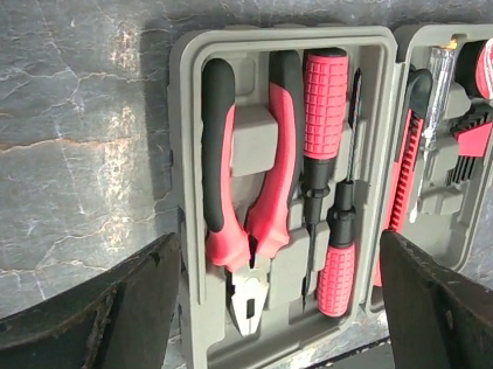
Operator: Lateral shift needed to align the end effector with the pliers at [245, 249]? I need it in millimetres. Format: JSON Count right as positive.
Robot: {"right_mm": -18}
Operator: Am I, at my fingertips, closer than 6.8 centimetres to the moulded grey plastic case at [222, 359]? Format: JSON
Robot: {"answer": false}
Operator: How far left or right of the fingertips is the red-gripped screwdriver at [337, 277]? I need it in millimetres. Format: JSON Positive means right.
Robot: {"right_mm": 35}
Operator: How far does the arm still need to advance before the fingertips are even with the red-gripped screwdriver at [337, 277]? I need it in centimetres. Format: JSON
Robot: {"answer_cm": 6.1}
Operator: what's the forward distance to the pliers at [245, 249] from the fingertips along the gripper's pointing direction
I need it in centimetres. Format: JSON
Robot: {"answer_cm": 4.5}
